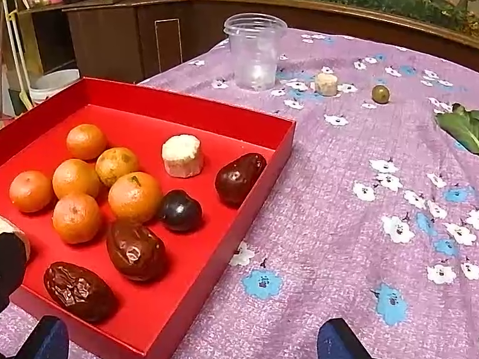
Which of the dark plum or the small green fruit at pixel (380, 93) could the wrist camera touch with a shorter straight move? The dark plum.
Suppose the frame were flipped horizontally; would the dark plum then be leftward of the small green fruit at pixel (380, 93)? No.
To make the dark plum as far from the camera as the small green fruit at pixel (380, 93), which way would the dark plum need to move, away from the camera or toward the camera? Away from the camera.
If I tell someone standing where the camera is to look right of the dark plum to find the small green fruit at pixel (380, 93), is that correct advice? Yes.
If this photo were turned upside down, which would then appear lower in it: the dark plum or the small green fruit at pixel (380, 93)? The small green fruit.
